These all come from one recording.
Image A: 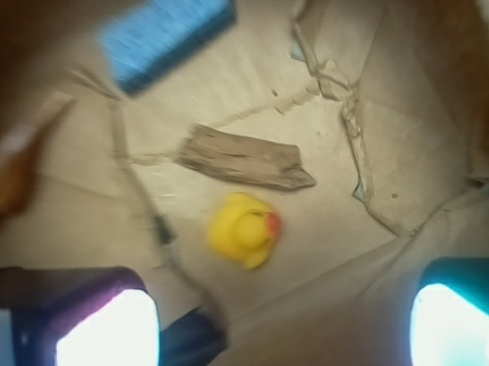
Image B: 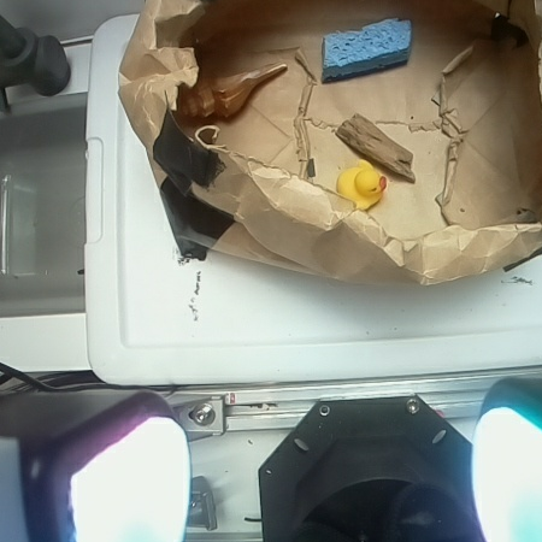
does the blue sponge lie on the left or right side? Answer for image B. right
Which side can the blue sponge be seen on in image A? left
